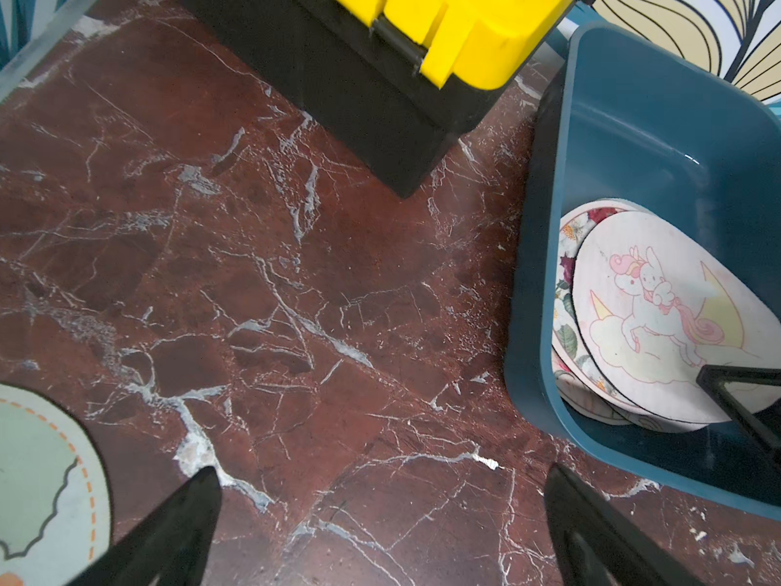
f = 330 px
**Question:** Do I correct left or right to get aligned with the pink unicorn coaster at pixel (665, 314)?
**Answer:** right

**Question:** Do I correct left or right to get aligned with the dark teal storage box at pixel (624, 152)?
**Answer:** right

**Question:** In the picture from the camera on the wrist, what's the up/down difference between the dark teal storage box at pixel (624, 152) and the gripper's direction line in cm?
**Answer:** 5.4 up

**Question:** How far is it, along the gripper's heading, from the fingertips to the pink unicorn coaster at pixel (665, 314) in cm? Digits only.
**Answer:** 18.4

**Question:** How far ahead of your fingertips is the dark teal storage box at pixel (624, 152), counting only the way the gripper faces in cm? Digits only.
**Answer:** 32.1

